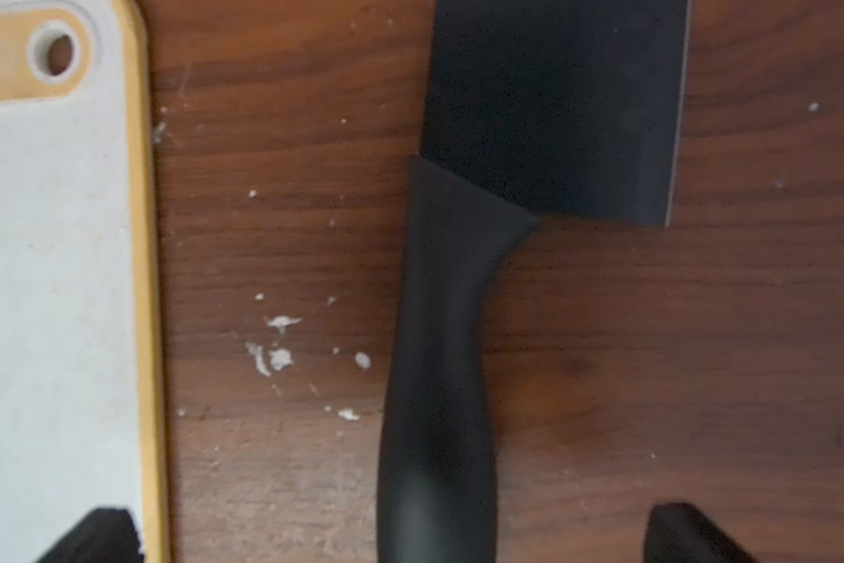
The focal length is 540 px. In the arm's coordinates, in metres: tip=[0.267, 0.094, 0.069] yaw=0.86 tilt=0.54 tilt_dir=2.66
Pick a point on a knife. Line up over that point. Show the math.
Knife: pixel (538, 23)
Where the gripper would land: (387, 444)
Gap right in the picture: about 0.040 m
Gap up in the picture: about 0.104 m
Picture right, in the arm's axes = (cos(yaw), sin(yaw)) = (cos(0.86), sin(0.86)) = (0.652, 0.758)
Picture up, in the arm's axes = (-sin(yaw), cos(yaw)) = (-0.758, 0.652)
Move = gap right * picture right + gap up * picture up = 0.040 * (0.652, 0.758) + 0.104 * (-0.758, 0.652) = (-0.053, 0.098) m
Target = tip + move = (0.267, 0.094) + (-0.053, 0.098) = (0.214, 0.192) m
Length of the move = sqrt((-0.053)^2 + 0.098^2) = 0.111 m
Lined up before moving (within 0.02 m)? 0.111 >= 0.02, so no
